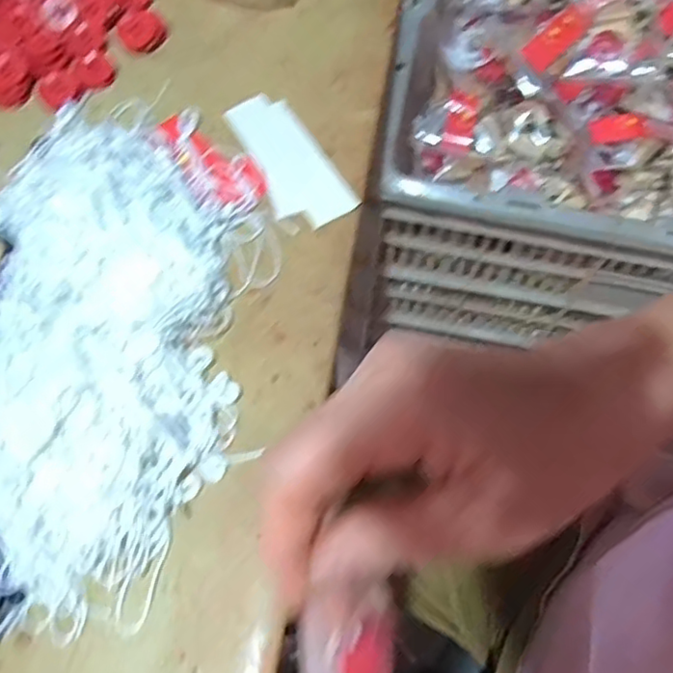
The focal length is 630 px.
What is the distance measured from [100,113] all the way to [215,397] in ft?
0.710

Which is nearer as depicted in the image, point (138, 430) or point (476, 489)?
point (476, 489)

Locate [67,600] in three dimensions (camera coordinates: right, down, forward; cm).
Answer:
(-12.8, 12.5, 29.8)

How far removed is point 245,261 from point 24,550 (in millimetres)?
189

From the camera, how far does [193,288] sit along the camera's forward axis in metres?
0.346

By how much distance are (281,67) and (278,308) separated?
185mm

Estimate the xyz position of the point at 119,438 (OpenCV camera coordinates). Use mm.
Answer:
(-106, 49, 305)

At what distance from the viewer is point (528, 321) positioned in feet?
2.160

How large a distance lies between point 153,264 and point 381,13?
0.256m

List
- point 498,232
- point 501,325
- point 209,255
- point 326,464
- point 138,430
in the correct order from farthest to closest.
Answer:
point 501,325
point 498,232
point 209,255
point 138,430
point 326,464

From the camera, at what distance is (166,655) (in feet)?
0.944

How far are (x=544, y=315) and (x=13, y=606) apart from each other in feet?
1.724

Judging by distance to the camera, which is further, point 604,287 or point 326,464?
point 604,287

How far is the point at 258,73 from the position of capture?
1.411ft

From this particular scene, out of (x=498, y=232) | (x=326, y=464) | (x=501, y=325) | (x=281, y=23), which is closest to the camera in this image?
(x=326, y=464)

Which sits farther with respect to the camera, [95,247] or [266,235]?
[266,235]

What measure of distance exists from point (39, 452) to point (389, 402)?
0.681 feet

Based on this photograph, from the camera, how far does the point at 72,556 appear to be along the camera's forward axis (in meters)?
0.302

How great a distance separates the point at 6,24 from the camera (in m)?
0.439

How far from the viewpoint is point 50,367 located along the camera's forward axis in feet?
1.020

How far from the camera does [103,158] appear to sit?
36.7cm

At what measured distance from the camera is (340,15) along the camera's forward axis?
446 millimetres

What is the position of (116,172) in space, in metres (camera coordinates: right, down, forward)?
(-0.127, -0.095, 0.363)
